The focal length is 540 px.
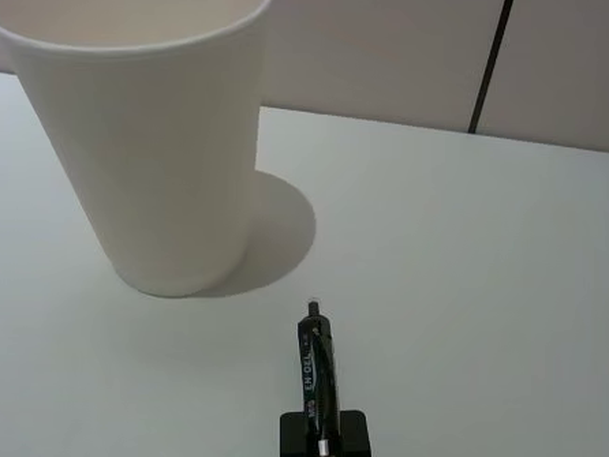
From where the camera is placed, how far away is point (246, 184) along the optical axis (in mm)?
229

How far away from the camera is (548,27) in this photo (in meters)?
0.287

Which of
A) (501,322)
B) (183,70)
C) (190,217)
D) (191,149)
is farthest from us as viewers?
(501,322)

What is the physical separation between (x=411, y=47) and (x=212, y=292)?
0.178 meters

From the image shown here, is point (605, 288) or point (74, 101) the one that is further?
point (605, 288)

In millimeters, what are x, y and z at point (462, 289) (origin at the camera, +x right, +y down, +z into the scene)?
(74, 29, 249)

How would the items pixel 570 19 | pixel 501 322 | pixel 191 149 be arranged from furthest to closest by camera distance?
pixel 570 19 > pixel 501 322 > pixel 191 149

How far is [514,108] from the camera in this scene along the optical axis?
0.322 meters

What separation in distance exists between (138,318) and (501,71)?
0.776 feet

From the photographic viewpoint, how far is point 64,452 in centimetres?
19.5

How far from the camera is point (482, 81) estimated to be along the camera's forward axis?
12.36 inches

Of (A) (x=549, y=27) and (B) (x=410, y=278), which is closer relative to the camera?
(B) (x=410, y=278)

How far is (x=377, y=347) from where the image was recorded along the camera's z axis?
0.228 metres

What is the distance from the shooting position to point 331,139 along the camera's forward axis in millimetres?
330

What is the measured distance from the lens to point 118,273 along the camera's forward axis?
9.89 inches

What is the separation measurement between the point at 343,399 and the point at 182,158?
0.363 feet

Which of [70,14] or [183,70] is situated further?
[70,14]

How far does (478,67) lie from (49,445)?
28.3 cm

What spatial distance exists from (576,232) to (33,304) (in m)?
0.267

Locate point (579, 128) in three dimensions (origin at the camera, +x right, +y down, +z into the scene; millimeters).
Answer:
(165, -59, 323)

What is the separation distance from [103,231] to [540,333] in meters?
0.192

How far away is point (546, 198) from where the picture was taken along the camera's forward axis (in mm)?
293

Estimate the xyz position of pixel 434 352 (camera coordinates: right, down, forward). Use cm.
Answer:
(5.6, 5.3, 22.6)
